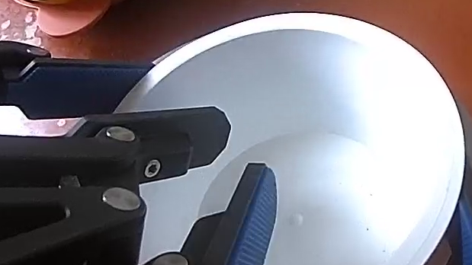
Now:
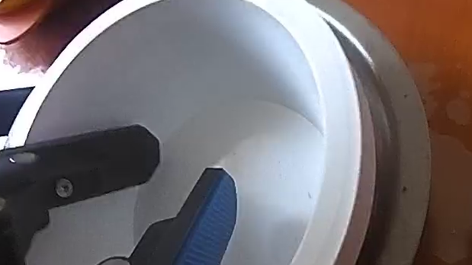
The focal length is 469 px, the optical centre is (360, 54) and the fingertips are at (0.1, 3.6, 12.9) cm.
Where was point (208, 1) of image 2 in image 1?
[315, 39]
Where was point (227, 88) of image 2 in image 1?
[311, 122]
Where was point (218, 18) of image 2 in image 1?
[319, 55]
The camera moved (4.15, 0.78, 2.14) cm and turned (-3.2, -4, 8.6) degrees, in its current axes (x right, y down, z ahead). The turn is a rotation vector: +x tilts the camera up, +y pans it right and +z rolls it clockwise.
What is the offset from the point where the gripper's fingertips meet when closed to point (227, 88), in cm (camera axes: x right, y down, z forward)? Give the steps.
Same point in image 1: (311, 122)
Lens distortion: small
With the camera's turn undone = (311, 122) rotated by (3.2, 4, -8.6) degrees = (353, 99)
Parallax in x = 353 − 227 = 126 px
Pixels from centre = 353 − 360 = -7 px
Depth = (focal length × move right − pixels from centre × move ahead) ÷ parallax = (469 × 4.15 − (-7) × 2.14) ÷ 126 = (1946.35 − (-14.98)) ÷ 126 = 1961.33 ÷ 126 = 15.6 cm
Right of the camera ≈ -4.6 cm
Down from the camera ≈ 1.2 cm
Offset = (right, down, depth) − fingertips = (-4.6, 1.2, 15.6) − (0.1, 3.6, 12.9) = (-4.7, -2.4, 2.7) cm
Is that point where the fingertips would close? no
